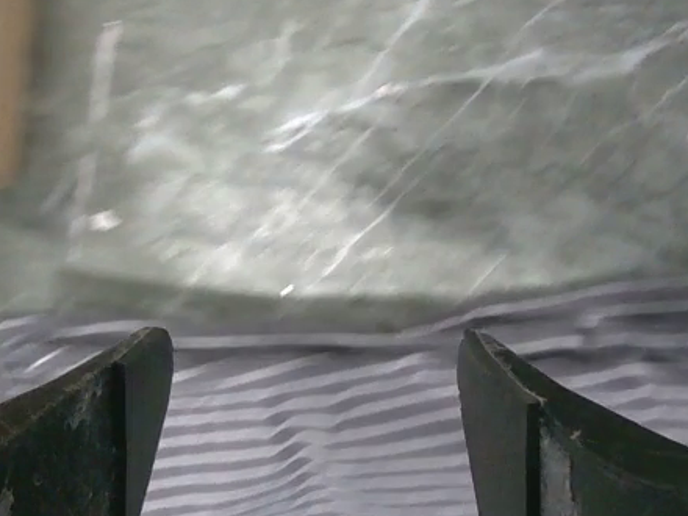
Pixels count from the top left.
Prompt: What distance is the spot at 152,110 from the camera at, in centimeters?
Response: About 20.6 centimeters

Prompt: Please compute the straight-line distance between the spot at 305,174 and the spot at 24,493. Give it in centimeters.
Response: About 13.1 centimeters

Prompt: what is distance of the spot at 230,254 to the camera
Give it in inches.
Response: About 8.5 inches

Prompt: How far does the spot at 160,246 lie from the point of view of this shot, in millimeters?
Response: About 223 millimeters

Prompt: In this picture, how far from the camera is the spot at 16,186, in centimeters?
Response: About 23.2 centimeters

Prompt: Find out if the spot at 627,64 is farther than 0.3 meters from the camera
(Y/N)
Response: N

